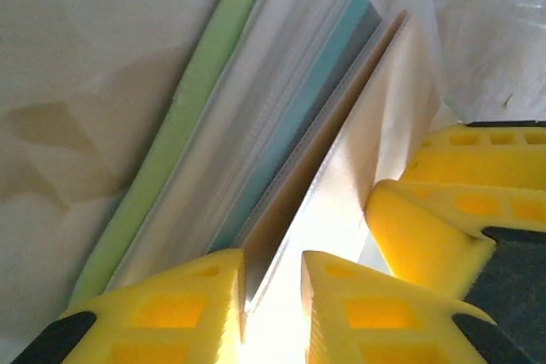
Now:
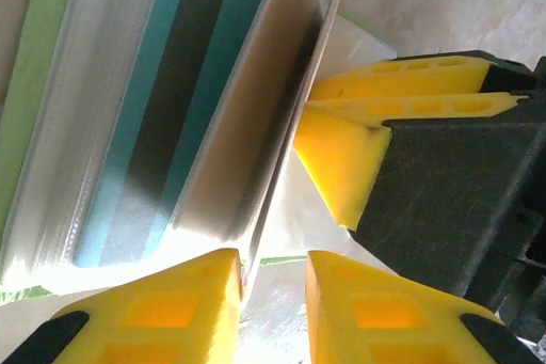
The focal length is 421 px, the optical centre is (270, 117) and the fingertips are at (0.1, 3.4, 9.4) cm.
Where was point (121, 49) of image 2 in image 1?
[256, 132]
